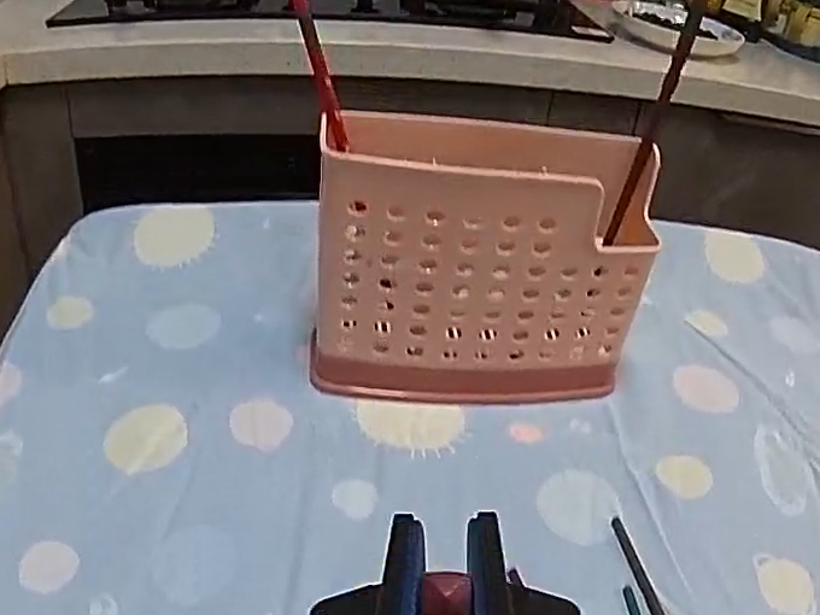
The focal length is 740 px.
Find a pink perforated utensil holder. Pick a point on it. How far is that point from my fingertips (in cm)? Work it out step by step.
Where the fingertips would meet: at (443, 533), depth ~ 13.1 cm
Pink perforated utensil holder: at (480, 296), depth ~ 38.8 cm
Forward = object depth - fingertip depth = 38.8 - 13.1 = 25.7 cm
Right of the fingertips ~ 1.9 cm
Down from the fingertips ~ -5.8 cm
Distance = sqrt(forward**2 + right**2 + down**2) = sqrt(25.7**2 + 1.9**2 + (-5.8)**2) = 26.4 cm
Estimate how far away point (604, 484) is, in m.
0.391
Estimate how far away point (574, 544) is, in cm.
35.5
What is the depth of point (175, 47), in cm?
76.0
